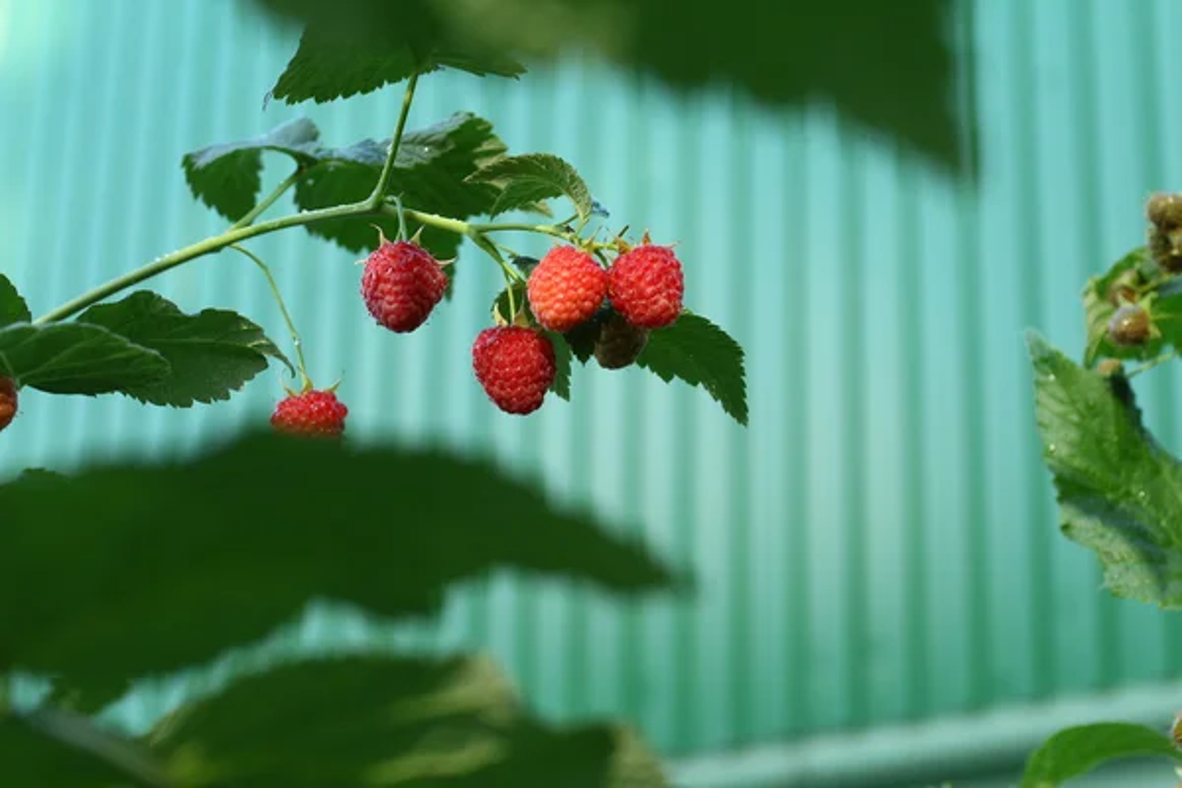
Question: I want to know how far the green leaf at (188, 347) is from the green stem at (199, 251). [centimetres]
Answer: 2.7 centimetres.

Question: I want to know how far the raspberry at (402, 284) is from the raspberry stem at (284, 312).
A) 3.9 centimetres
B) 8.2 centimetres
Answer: A)

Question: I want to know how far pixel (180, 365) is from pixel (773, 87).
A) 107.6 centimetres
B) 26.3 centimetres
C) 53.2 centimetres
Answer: B)

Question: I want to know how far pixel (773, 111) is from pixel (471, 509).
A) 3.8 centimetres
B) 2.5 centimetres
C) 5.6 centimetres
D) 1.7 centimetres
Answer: C)

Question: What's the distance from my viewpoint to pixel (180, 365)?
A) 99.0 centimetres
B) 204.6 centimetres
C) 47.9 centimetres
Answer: C)

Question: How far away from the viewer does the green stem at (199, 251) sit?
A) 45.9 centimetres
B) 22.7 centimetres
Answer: A)

